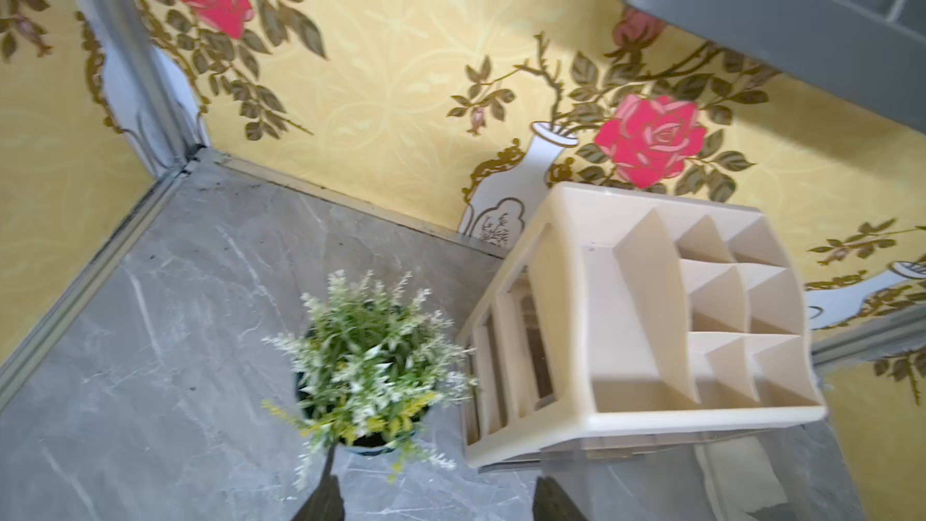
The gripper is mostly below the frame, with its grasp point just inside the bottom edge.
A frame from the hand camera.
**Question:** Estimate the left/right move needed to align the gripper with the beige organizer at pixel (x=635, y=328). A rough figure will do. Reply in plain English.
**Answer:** Maybe 6 in right.

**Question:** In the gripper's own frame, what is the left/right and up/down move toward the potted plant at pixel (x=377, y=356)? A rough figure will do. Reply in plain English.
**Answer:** The gripper should go 2 in left and 3 in down.

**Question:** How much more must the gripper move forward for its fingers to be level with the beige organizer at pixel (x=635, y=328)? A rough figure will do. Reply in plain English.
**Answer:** Approx. 7 in.

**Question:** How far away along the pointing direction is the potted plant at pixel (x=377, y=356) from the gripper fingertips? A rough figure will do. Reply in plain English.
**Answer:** Looks like 6 in.

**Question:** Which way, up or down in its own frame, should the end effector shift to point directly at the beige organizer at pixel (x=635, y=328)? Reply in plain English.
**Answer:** It's down.

